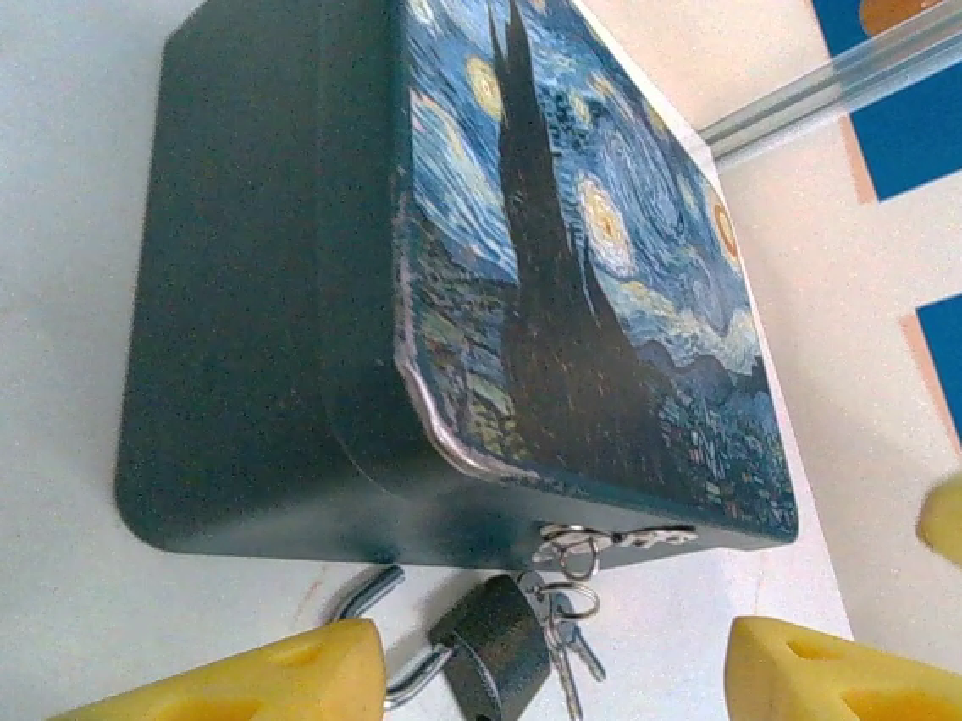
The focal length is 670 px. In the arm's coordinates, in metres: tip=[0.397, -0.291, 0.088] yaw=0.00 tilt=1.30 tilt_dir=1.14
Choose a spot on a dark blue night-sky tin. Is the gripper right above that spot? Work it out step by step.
Dark blue night-sky tin: at (422, 271)
Spot straight below the gripper: (252, 699)
Gap right in the image ≈ -0.040 m, ignoring height (the point only appears right of the landing spot because of the viewpoint)
Gap up in the image ≈ 0.037 m
Image right, in the arm's axes = (cos(yaw), sin(yaw)) = (cos(0.00), sin(0.00)) = (1.000, 0.000)
Image up, in the arm's axes = (-sin(yaw), cos(yaw)) = (0.000, 1.000)
Move = gap right × image right + gap up × image up = -0.040 × (1.000, 0.000) + 0.037 × (0.000, 1.000) = (-0.040, 0.037) m
Target = tip + move = (0.397, -0.291) + (-0.040, 0.037) = (0.357, -0.254) m
Length of the move = √((-0.040)² + 0.037²) = 0.054 m
Lined up (within 0.02 m)? 0.054 ≥ 0.02, so no
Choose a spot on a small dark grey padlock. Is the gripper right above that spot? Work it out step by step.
Small dark grey padlock: at (497, 652)
Spot straight below the gripper: (252, 699)
Gap right in the image ≈ 0.055 m
Gap up in the image ≈ 0.018 m
Image right, in the arm's axes = (cos(yaw), sin(yaw)) = (cos(0.00), sin(0.00)) = (1.000, 0.000)
Image up, in the arm's axes = (-sin(yaw), cos(yaw)) = (0.000, 1.000)
Move = gap right × image right + gap up × image up = 0.055 × (1.000, 0.000) + 0.018 × (0.000, 1.000) = (0.055, 0.018) m
Target = tip + move = (0.397, -0.291) + (0.055, 0.018) = (0.452, -0.273) m
Length of the move = √(0.055² + 0.018²) = 0.058 m
Lined up (within 0.02 m)? 0.058 ≥ 0.02, so no
